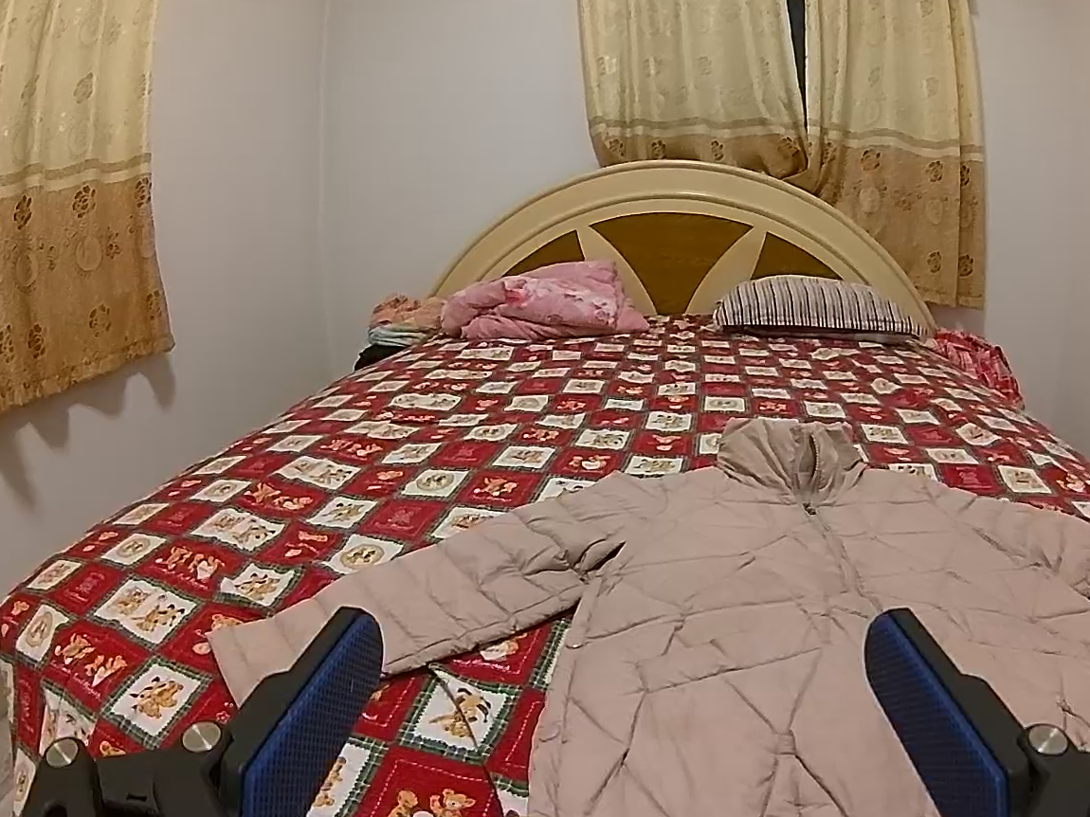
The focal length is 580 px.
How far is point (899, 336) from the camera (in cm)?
156.6
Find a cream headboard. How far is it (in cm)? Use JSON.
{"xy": [686, 232], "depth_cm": 190.8}
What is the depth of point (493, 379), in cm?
127.2
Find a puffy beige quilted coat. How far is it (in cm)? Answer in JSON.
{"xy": [728, 797], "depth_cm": 29.3}
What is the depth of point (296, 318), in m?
2.065
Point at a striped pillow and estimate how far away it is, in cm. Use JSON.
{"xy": [765, 304], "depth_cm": 163.5}
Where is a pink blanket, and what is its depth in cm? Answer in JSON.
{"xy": [559, 300], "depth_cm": 163.4}
